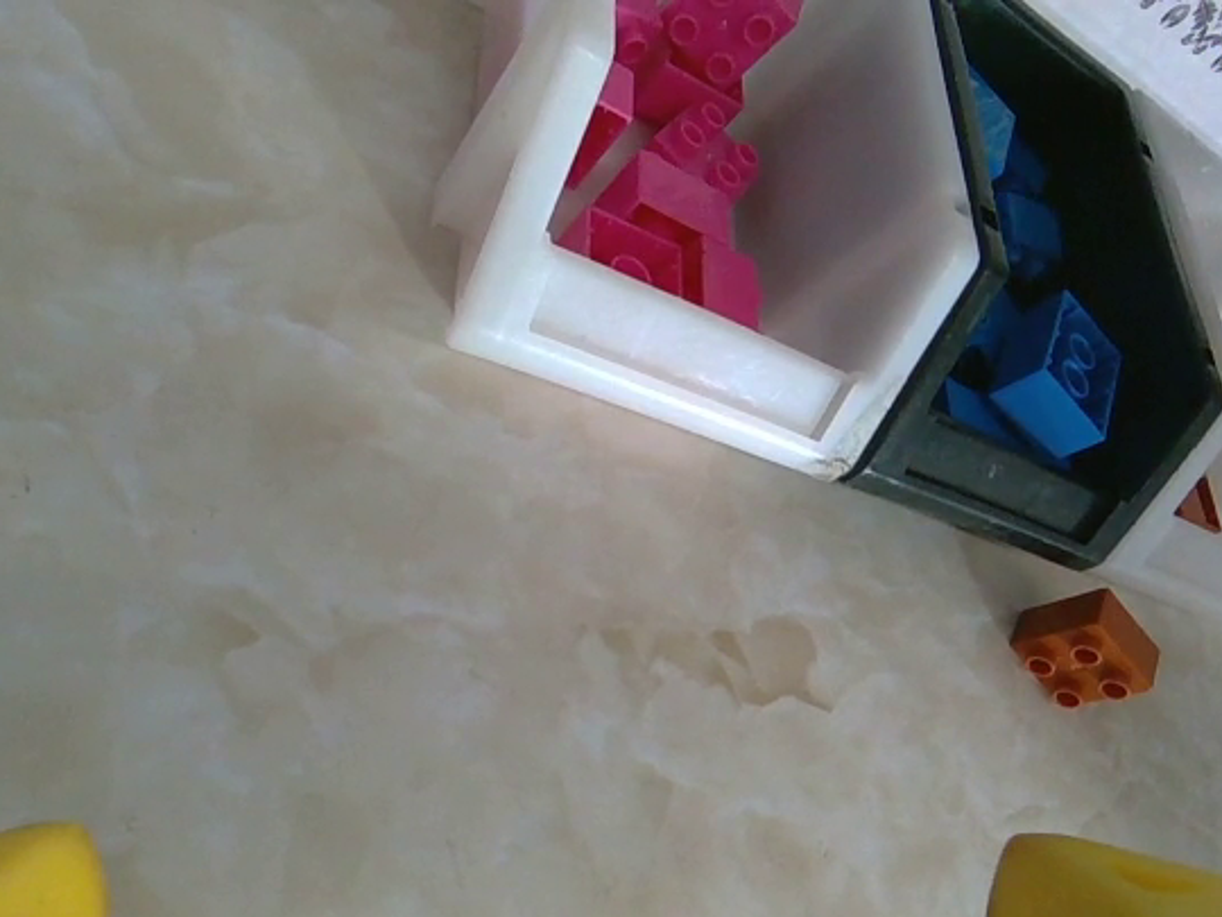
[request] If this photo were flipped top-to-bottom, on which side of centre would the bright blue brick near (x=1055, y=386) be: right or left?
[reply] right
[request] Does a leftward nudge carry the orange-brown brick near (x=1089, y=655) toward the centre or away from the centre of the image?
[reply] toward the centre
